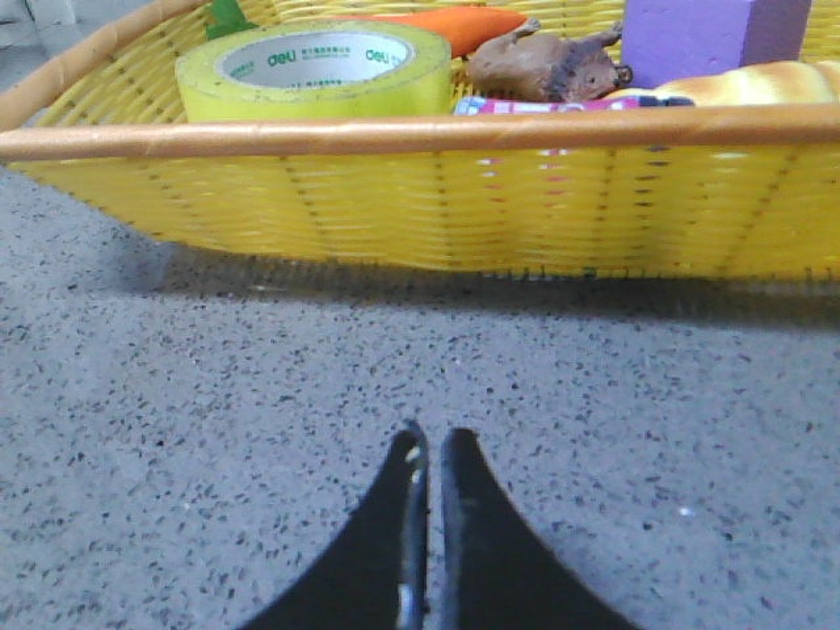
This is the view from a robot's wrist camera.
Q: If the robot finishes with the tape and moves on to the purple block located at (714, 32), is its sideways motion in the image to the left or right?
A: Right
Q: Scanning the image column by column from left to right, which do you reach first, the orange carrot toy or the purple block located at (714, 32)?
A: The orange carrot toy
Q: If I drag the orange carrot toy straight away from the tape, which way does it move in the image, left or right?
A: Right
